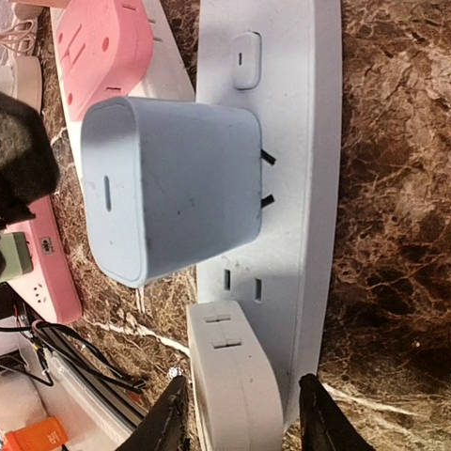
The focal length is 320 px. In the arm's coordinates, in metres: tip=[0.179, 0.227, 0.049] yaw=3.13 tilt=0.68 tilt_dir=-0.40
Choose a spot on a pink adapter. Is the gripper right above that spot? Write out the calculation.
Pink adapter: at (104, 42)
Going straight down, the gripper lands at: (263, 373)
Offset right in the picture ≈ -0.060 m
Offset up in the picture ≈ 0.117 m
Picture right, in the arm's axes = (cos(yaw), sin(yaw)) = (cos(3.13), sin(3.13)) = (-1.000, 0.012)
Picture up, in the arm's axes = (-sin(yaw), cos(yaw)) = (-0.012, -1.000)
Move = offset right × picture right + offset up × picture up = -0.060 × (-1.000, 0.012) + 0.117 × (-0.012, -1.000) = (0.059, -0.118) m
Goal = tip + move = (0.179, 0.227) + (0.059, -0.118) = (0.238, 0.109) m
Distance to move = √(0.059² + (-0.118)²) = 0.132 m
Lined up (within 0.02 m)? 0.132 ≥ 0.02, so no
